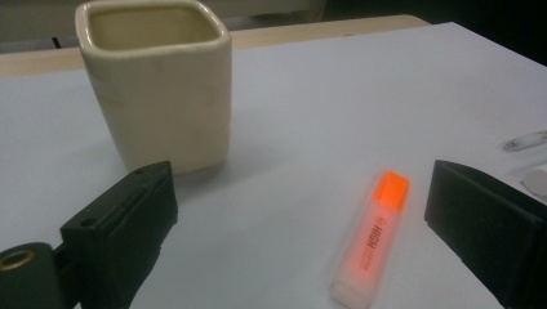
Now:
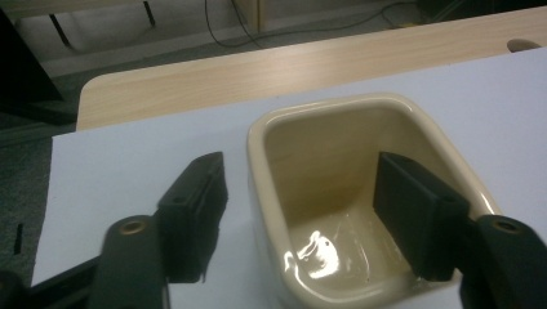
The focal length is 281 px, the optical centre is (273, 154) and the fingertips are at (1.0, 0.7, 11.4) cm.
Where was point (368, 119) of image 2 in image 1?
[179, 20]
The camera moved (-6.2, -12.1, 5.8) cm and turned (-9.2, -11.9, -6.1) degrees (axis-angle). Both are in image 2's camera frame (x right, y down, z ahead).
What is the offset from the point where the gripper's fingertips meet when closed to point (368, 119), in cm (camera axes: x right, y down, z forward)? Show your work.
Match in image 1: (179, 20)
Lens distortion: small
Without the rotation = (179, 20) rotated by (9.2, 11.9, 6.1) degrees = (252, -40)
Disparity in y = -40 − 119 = -159 px
Pixels from centre = -40 − 154 = -194 px
Depth = (focal length × move down − pixels from centre × move ahead) / disparity = (281 × (-12.1) − (-194) × 5.8) / (-159) = (-3400.1 − (-1125.2)) / (-159) = -2274.9 / (-159) = 14.3 cm
Right of the camera = (x − centre x) × depth / focal length = (368 − 273) × 14.3 / 281 = 4.8 cm
Down from the camera = (y − centre y) × depth / focal length = (119 − 154) × 14.3 / 281 = -1.8 cm
From the fingertips = (right, down, depth) − fingertips = (4.8, -1.8, 14.3) − (1.0, 0.7, 11.4) = (3.8, -2.5, 2.9) cm
Between the fingers? no
